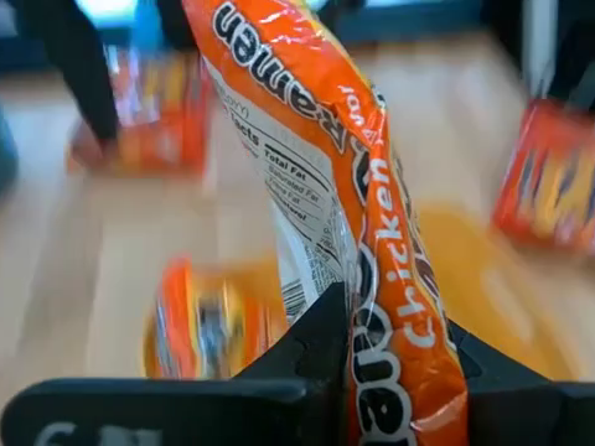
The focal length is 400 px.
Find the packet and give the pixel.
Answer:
[334,186]

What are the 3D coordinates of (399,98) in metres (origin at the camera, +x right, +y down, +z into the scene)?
(0.109, -0.133, 0.422)

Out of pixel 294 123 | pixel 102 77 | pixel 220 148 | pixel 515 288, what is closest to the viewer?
pixel 294 123

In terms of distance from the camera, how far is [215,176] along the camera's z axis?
0.37m

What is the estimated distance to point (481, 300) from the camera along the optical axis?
29.3 centimetres

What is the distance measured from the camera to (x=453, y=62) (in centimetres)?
45.3

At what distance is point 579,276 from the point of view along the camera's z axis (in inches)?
11.82

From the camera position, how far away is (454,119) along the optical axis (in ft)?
1.32

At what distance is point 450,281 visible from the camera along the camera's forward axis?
0.992 feet

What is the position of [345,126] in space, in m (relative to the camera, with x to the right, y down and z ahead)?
(0.010, -0.019, 0.081)

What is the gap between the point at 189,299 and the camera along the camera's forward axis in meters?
0.20

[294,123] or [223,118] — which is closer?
[294,123]

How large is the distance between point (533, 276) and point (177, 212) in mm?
296

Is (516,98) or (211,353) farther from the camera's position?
(516,98)

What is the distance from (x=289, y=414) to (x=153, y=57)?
44.4 centimetres

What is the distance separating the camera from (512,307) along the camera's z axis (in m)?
0.29

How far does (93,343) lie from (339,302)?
261 millimetres
